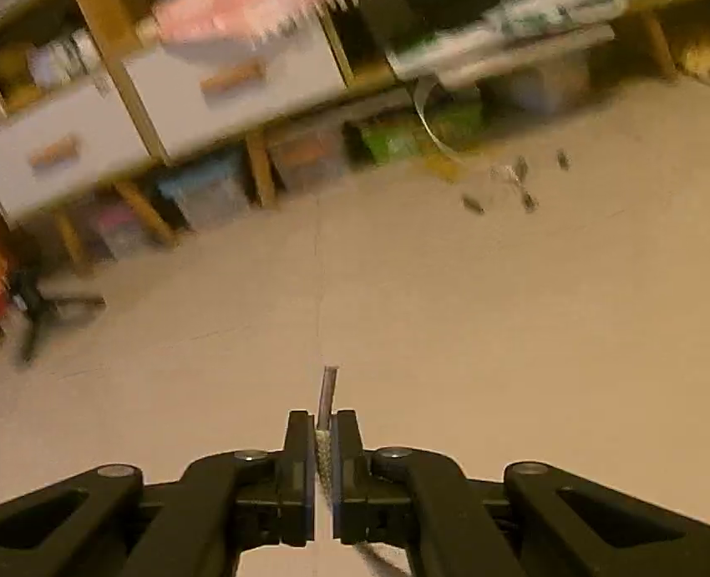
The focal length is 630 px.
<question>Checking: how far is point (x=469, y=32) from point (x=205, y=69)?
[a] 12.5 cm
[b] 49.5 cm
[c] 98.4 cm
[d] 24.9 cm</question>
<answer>[b]</answer>
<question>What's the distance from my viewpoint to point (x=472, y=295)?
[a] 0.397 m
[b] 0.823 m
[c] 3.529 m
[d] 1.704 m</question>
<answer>[b]</answer>
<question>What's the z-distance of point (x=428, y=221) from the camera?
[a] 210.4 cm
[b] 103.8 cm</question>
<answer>[b]</answer>
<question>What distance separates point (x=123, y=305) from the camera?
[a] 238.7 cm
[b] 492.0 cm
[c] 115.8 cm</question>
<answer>[c]</answer>
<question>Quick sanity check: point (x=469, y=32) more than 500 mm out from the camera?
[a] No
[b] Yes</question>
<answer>[b]</answer>
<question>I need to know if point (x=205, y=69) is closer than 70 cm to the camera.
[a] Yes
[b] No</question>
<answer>[b]</answer>
